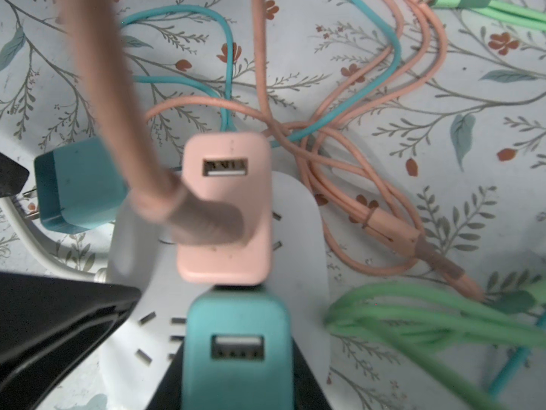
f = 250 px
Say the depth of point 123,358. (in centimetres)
Around 9.8 cm.

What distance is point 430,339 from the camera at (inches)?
About 5.2 in from the camera.

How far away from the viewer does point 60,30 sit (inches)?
6.7 in.

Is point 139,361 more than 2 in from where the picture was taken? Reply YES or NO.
YES

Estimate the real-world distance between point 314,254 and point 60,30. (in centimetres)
My estimate is 23.4 cm.

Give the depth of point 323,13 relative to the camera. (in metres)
Looks like 0.175 m.

